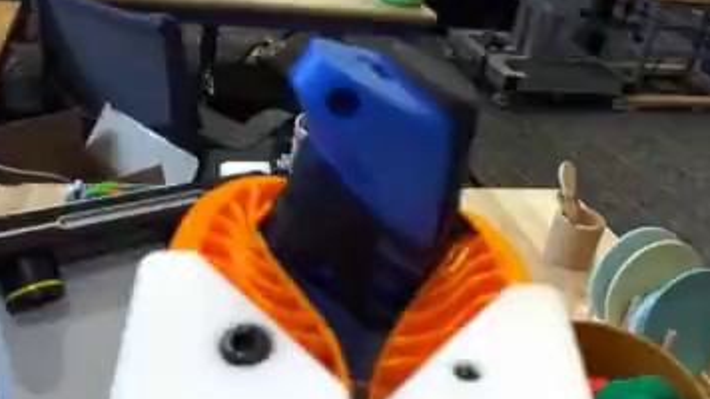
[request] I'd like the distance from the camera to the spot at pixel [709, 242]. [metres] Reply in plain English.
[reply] Around 2.96 meters.
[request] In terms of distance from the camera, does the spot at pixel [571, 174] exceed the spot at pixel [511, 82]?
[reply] no
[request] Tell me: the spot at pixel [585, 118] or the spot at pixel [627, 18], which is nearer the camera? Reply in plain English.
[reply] Pretty sure it's the spot at pixel [585, 118].
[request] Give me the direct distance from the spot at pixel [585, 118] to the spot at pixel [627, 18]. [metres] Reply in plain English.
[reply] It comes to 1.19 meters.
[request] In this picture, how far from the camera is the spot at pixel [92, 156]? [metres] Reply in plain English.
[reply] About 1.17 meters from the camera.
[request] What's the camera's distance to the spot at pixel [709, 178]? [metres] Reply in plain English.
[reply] Close to 3.54 meters.
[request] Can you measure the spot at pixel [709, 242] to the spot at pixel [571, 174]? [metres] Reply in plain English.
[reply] About 2.37 meters.
